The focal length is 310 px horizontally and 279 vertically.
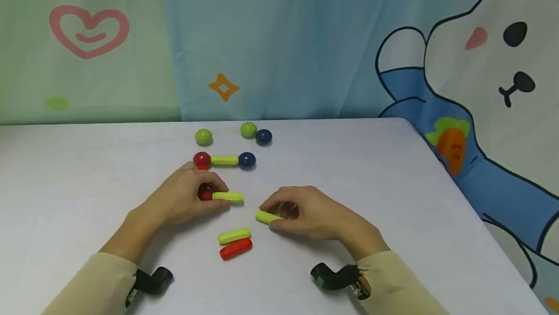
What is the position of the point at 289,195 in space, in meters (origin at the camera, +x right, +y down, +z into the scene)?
(0.013, 0.064, 0.499)

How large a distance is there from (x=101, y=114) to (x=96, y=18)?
0.237 metres

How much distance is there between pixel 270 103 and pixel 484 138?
381mm

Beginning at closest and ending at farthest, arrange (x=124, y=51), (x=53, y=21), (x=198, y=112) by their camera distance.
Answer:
(x=53, y=21)
(x=124, y=51)
(x=198, y=112)

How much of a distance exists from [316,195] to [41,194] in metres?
0.459

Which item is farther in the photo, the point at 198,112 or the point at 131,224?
the point at 198,112

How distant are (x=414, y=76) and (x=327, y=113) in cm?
18.8

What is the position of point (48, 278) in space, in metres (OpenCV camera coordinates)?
(-0.344, 0.204, 0.433)

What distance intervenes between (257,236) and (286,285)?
86 millimetres

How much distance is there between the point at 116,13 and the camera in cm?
44.3

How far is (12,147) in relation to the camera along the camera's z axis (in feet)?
1.701

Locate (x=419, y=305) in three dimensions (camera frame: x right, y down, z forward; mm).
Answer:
(152, 183, 408)

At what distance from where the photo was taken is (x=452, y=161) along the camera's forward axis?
73.8cm

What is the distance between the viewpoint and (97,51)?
1.622 ft

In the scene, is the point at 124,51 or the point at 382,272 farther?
the point at 124,51

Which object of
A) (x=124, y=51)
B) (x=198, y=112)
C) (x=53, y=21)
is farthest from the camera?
(x=198, y=112)

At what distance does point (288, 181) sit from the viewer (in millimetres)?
611

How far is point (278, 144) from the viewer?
0.655m

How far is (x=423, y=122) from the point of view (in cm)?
71.3

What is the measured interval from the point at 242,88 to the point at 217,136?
0.122 metres

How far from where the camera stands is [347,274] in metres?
0.458

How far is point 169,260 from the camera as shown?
46.9 cm

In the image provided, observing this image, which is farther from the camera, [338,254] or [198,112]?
[198,112]
